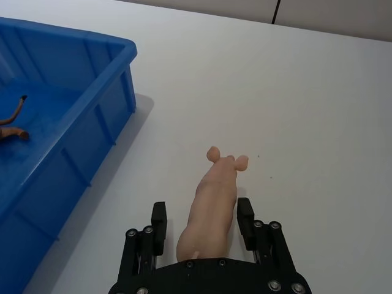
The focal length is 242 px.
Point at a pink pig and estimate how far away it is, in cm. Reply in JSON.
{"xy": [217, 183], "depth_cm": 16.0}
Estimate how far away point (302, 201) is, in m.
0.205
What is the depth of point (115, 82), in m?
0.206
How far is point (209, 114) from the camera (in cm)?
27.0
